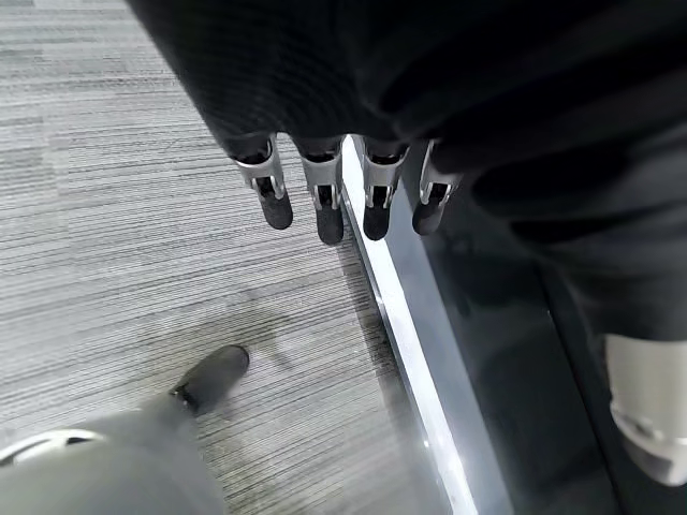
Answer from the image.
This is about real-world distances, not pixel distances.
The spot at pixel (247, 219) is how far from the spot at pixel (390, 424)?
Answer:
0.412 metres.
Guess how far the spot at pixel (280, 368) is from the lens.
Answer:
0.527 metres.
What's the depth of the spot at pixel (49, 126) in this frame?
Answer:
0.481 metres.
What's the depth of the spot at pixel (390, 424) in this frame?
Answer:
0.562 metres.
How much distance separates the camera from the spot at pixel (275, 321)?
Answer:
0.534 metres.
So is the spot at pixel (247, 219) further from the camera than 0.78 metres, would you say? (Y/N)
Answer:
N.
